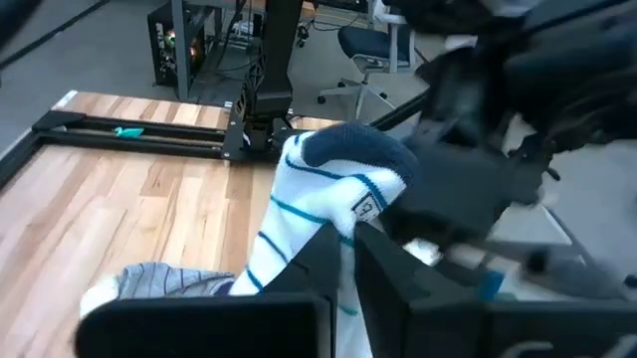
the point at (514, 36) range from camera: 19.5 centimetres
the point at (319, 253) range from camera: 8.0 centimetres
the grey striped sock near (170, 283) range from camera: 39.3 centimetres
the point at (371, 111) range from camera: 251.4 centimetres
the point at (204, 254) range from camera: 45.3 centimetres
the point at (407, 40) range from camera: 215.7 centimetres
